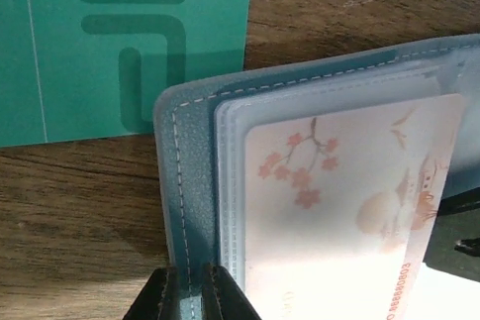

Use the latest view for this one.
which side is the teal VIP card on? Left.
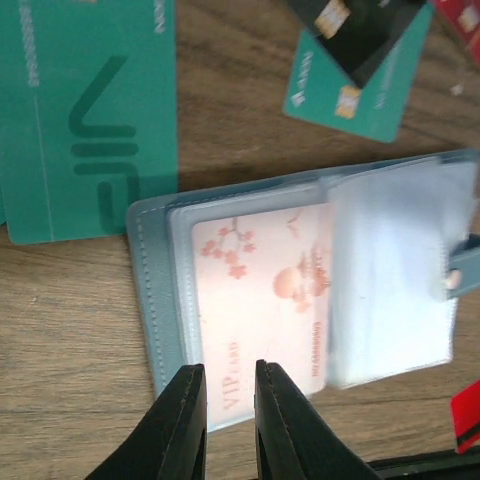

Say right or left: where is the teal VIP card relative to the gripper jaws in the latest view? Left.
